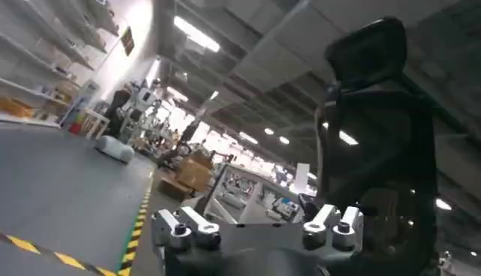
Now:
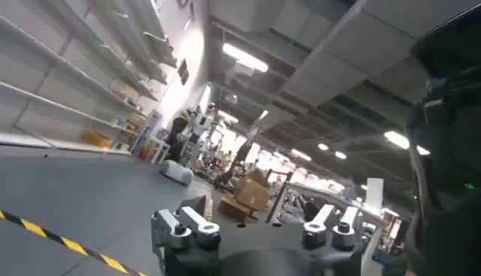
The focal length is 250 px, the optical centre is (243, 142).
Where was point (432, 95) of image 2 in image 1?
[330, 96]
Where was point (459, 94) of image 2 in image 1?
[348, 98]
